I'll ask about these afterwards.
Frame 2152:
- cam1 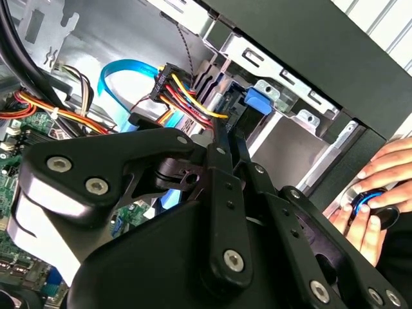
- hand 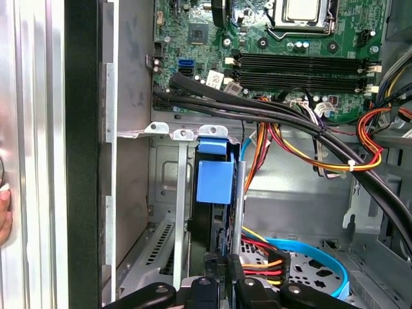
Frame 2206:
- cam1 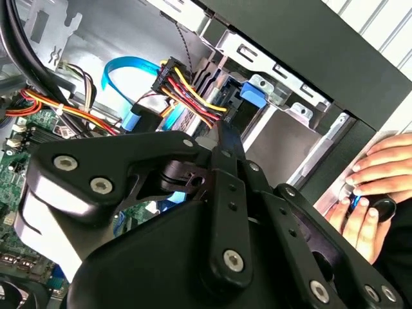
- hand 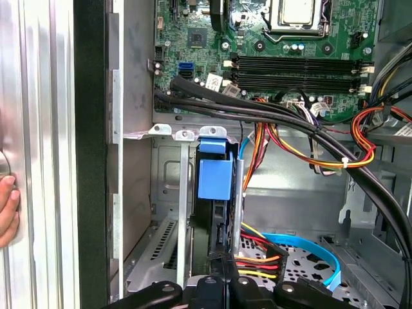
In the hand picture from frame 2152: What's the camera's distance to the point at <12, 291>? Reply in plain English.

I'd say 35.7 cm.

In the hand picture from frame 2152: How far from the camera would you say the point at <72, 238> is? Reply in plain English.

Estimated at 15.0 cm.

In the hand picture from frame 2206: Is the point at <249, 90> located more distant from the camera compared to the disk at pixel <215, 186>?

yes

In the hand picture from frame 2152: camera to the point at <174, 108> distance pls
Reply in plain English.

Depth: 28.5 cm.

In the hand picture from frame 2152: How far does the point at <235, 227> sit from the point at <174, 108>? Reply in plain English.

That's roughly 16.3 cm.

